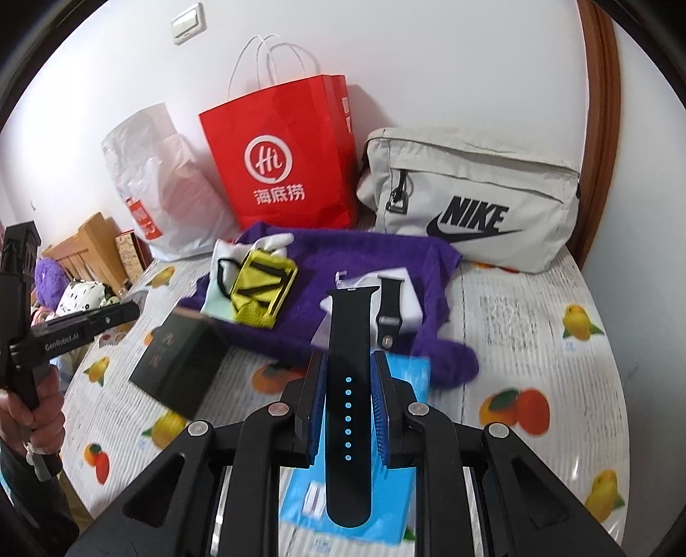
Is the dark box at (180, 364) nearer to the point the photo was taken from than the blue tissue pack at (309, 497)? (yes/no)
No
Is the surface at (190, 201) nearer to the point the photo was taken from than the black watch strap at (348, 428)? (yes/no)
No
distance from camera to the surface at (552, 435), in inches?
6.8 inches
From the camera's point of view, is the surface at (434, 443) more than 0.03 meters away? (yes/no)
Yes
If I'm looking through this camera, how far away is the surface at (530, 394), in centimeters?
21.2 centimeters
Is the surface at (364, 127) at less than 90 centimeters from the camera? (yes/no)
Yes
